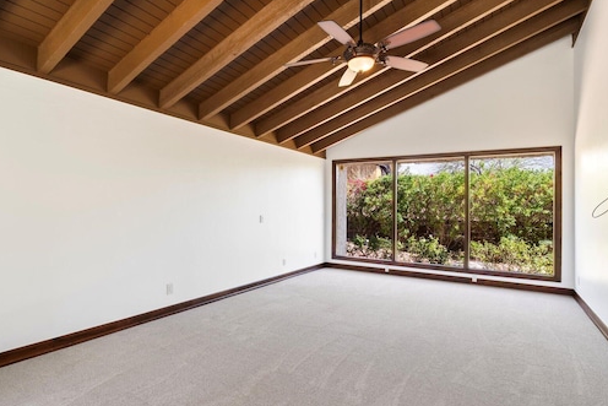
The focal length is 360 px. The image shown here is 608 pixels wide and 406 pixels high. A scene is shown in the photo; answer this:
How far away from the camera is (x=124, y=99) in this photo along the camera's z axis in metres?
3.85

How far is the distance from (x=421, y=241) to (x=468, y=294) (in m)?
1.56

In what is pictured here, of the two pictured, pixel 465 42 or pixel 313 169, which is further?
pixel 313 169

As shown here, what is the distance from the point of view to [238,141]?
5489 mm

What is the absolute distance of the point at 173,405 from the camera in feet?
7.59

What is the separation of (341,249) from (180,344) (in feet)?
16.0

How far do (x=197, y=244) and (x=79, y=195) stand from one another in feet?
5.50

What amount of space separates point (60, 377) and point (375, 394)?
238 cm

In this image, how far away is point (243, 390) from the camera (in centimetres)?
253

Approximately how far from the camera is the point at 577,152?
5.26m

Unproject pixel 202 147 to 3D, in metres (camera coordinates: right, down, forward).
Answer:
(-1.40, -0.76, 4.86)

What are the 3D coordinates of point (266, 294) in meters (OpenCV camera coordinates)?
(-0.57, 1.37, 5.30)

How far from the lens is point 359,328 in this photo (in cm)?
389

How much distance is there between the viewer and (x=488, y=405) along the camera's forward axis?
7.95 feet

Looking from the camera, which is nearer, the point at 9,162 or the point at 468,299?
the point at 9,162

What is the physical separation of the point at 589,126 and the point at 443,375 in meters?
3.76

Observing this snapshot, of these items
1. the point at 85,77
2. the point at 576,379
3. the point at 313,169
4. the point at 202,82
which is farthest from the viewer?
the point at 313,169

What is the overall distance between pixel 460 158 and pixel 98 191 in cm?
572

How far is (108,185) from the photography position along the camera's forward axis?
367cm

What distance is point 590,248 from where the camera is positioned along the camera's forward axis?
4481mm

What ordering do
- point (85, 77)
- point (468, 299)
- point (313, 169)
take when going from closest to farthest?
point (85, 77) → point (468, 299) → point (313, 169)

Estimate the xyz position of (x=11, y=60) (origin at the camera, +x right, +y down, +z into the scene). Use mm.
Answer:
(-2515, -1221, 2957)

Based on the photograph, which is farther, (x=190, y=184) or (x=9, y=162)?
(x=190, y=184)
